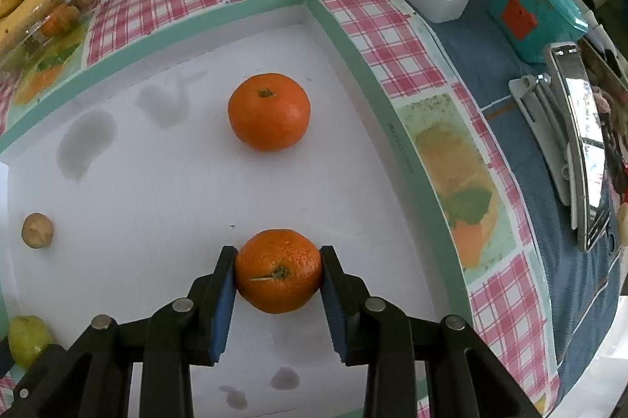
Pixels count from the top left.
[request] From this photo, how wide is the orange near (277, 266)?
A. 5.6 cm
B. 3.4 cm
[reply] B
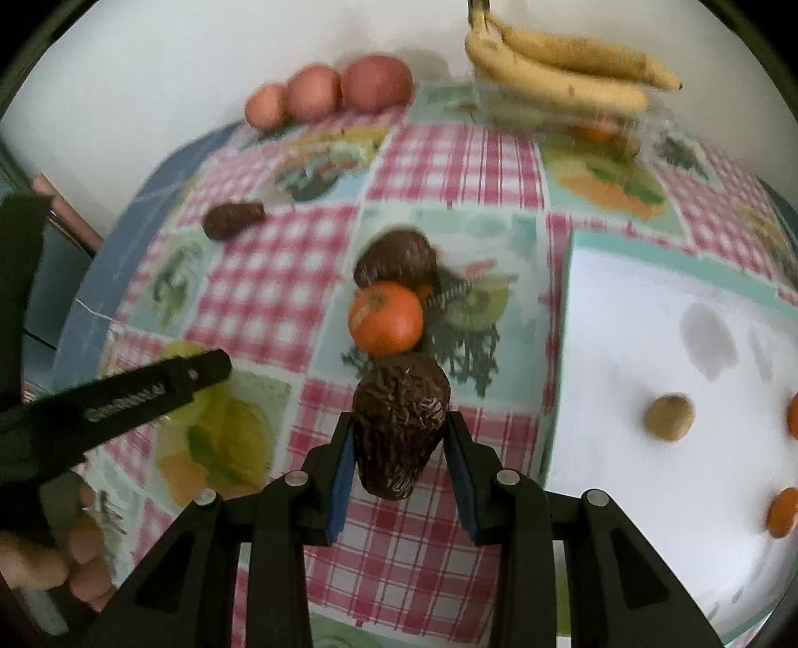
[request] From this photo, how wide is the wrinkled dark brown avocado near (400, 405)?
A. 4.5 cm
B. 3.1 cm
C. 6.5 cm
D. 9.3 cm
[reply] B
